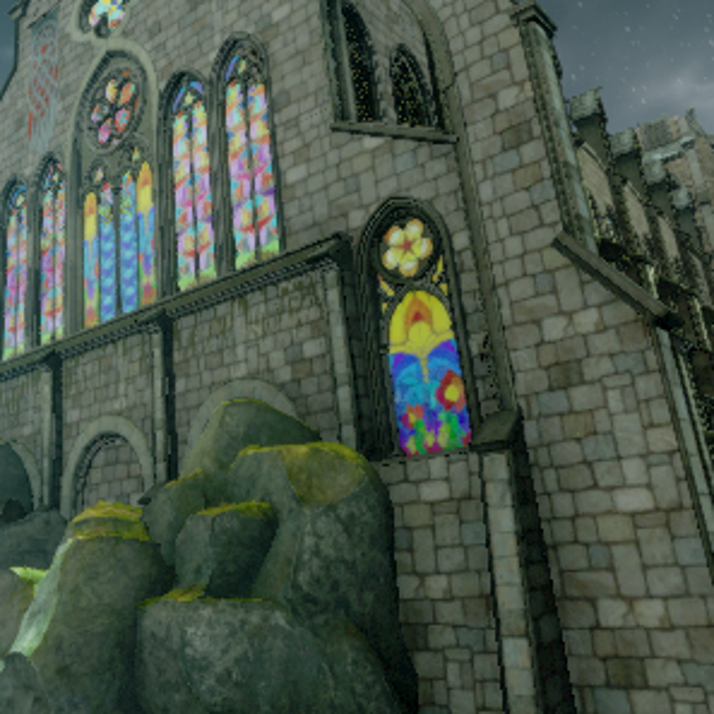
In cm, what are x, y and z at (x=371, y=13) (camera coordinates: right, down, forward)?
(40, -991, 2114)

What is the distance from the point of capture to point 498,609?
12975 millimetres

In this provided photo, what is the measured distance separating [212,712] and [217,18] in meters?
17.3

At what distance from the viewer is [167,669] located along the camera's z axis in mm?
12170

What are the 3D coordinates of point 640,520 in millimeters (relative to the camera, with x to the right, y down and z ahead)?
(4400, 2462, 12918)

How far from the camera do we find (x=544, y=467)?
13875 millimetres

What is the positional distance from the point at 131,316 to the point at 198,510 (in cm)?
763

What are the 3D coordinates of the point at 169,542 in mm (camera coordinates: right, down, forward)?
(-3514, 3336, 14465)

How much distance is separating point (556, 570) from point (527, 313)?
4380 mm

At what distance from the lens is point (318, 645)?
40.2ft

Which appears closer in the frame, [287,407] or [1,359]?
[287,407]

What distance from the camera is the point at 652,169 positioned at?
1941 inches

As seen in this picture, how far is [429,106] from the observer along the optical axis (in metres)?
22.9

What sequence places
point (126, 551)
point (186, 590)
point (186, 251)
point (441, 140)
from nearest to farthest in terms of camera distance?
point (186, 590) → point (126, 551) → point (441, 140) → point (186, 251)

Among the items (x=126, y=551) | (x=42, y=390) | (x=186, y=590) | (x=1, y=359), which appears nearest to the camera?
(x=186, y=590)

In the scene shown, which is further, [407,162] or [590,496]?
[407,162]

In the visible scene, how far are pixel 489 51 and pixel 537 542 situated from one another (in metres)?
9.41

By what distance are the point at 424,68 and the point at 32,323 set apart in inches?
585

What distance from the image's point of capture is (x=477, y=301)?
1504 centimetres

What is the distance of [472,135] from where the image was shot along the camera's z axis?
15.3m

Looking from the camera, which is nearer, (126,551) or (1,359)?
(126,551)

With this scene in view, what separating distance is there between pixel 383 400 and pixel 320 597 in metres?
4.60

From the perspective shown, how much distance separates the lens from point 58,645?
13.2m
